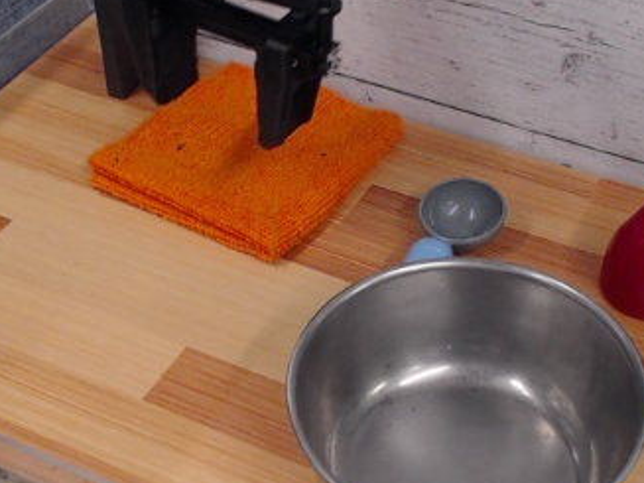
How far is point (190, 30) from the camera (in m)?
0.489
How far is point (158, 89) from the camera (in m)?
0.487
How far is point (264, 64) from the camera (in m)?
0.443
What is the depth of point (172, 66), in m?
0.489
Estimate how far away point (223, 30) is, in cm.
45.7
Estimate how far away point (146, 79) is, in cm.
48.7
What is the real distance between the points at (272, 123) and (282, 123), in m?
0.004
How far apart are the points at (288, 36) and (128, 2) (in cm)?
7.0
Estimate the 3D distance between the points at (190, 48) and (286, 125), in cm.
6.5
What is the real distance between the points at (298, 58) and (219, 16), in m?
0.038
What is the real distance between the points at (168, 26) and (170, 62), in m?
0.016
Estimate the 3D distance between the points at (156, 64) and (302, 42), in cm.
7.3
